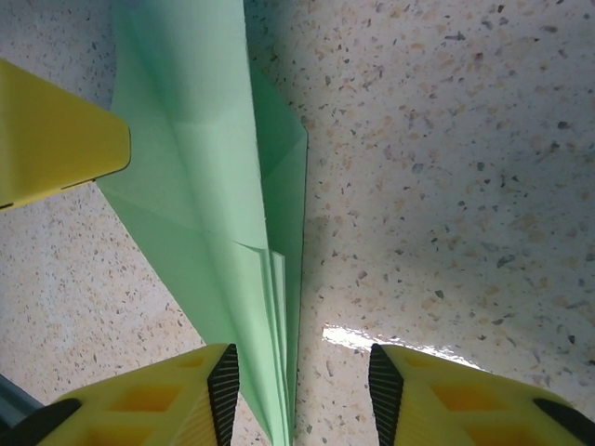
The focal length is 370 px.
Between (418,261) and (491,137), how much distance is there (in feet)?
0.139

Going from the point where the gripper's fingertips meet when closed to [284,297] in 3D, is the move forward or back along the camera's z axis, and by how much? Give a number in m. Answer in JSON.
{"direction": "forward", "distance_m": 0.043}

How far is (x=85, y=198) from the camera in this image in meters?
0.224

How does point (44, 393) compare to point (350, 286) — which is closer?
point (350, 286)

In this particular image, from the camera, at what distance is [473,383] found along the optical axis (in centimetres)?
6.8

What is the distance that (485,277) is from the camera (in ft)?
0.348

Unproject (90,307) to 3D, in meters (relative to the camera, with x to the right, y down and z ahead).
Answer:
(-0.135, 0.052, 0.234)

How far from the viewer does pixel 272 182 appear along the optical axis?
0.142 metres

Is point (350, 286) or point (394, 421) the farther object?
point (350, 286)

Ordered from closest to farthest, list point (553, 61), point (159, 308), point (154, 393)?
point (154, 393)
point (553, 61)
point (159, 308)

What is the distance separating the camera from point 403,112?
0.114 metres

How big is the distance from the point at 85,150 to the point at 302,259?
0.265 ft

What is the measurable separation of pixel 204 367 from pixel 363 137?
0.283 feet

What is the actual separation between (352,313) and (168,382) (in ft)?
0.249

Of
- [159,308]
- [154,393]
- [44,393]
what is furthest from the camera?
[44,393]

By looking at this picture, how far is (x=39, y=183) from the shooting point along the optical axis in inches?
3.63

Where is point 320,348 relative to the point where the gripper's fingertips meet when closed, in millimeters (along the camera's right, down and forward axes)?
(7, 13, 47)

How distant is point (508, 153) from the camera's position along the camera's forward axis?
0.100 m

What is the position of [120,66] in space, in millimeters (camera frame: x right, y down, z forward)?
(-95, -85, 191)

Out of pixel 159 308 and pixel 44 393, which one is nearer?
pixel 159 308

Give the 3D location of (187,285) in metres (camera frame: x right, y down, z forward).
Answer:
(-0.055, 0.029, 0.179)

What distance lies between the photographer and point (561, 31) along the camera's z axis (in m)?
0.091

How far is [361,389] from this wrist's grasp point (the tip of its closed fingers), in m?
0.051

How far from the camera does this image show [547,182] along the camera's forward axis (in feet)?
0.314

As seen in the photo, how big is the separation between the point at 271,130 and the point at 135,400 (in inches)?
4.05

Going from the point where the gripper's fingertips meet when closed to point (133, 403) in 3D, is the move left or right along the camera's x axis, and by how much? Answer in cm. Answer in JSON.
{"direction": "left", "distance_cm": 3.3}

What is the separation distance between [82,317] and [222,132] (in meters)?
0.180
